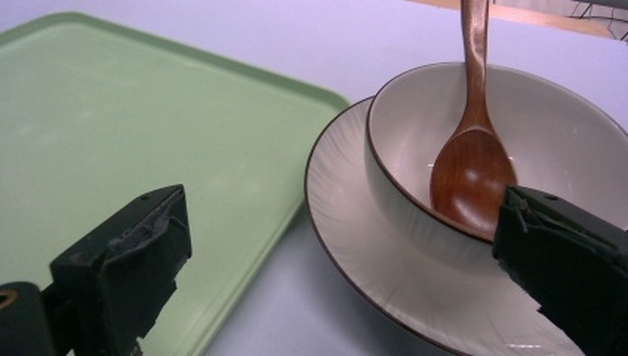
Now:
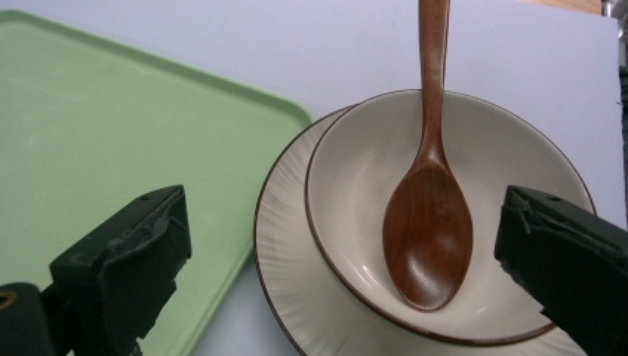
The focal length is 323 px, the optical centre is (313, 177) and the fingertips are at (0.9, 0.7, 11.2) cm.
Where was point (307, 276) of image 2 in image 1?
[353, 234]
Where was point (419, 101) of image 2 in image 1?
[463, 73]
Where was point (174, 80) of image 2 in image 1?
[217, 73]
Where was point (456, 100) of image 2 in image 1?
[499, 71]
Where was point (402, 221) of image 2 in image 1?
[447, 181]
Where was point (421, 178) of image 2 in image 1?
[466, 139]
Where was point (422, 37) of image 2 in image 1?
[464, 18]
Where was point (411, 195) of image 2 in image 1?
[455, 155]
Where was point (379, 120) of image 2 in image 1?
[425, 89]
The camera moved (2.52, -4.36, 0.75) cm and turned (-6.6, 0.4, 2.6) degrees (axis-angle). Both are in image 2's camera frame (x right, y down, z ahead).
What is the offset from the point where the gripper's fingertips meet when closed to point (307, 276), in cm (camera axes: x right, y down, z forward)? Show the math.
Match in image 1: (353, 234)
Lens distortion: small
Corrected for the turn = (353, 234) rotated by (6.6, -0.4, -2.6) degrees = (352, 194)
Shift in y = 194 − 276 = -82 px
Pixels from centre = 194 − 177 = 17 px
Depth = (focal length × move down − pixels from centre × move ahead) / shift = (323 × (-4.36) − 17 × 0.75) / (-82) = (-1408.28 − 12.75) / (-82) = -1421.03 / (-82) = 17.3 cm
Right of the camera = (x − centre x) × depth / focal length = (307 − 313) × 17.3 / 323 = -0.3 cm
Down from the camera = (y − centre y) × depth / focal length = (276 − 177) × 17.3 / 323 = 5.3 cm
Offset = (right, down, depth) − fingertips = (-0.3, 5.3, 17.3) − (0.9, 0.7, 11.2) = (-1.2, 4.6, 6.1) cm
Between the fingers? no
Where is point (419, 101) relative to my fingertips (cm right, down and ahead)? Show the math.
Match in image 1: (463, 73)
Lens distortion: small
Corrected for the turn = (463, 73) rotated by (6.6, -0.4, -2.6) degrees = (461, 23)
Shift in y = 23 − 101 = -78 px
Pixels from centre = 23 − 177 = -154 px
Depth = (focal length × move down − pixels from centre × move ahead) / shift = (323 × (-4.36) − (-154) × 0.75) / (-78) = (-1408.28 − (-115.5)) / (-78) = -1292.78 / (-78) = 16.6 cm
Right of the camera = (x − centre x) × depth / focal length = (419 − 313) × 16.6 / 323 = 5.4 cm
Down from the camera = (y − centre y) × depth / focal length = (101 − 177) × 16.6 / 323 = -3.9 cm
Offset = (right, down, depth) − fingertips = (5.4, -3.9, 16.6) − (0.9, 0.7, 11.2) = (4.5, -4.6, 5.4) cm
Between the fingers? no
